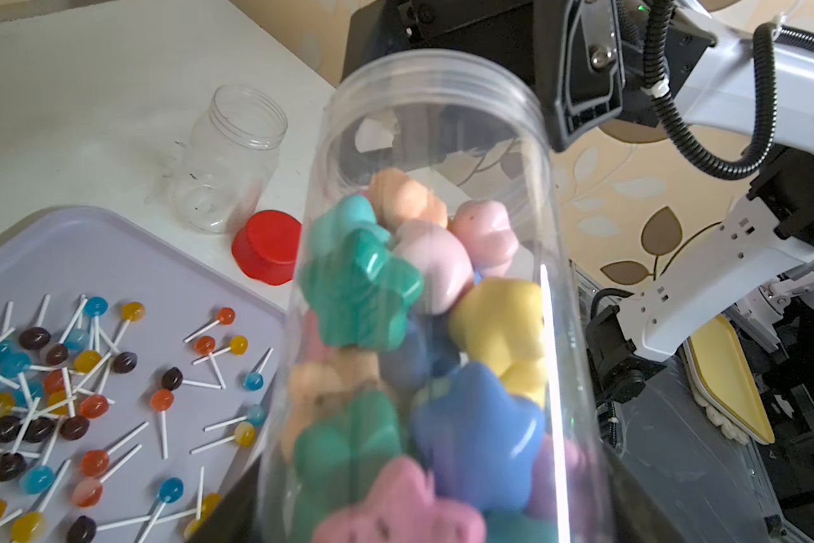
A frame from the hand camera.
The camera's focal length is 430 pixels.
Query: I'm wondering how far the jar near [228, 163] is from the lilac tray near [79, 251]. Answer in centimetres.
Result: 12.9 cm
Query: Looking at this picture, how long is the jar near [228, 163], in centimetres?
Result: 13.8 cm
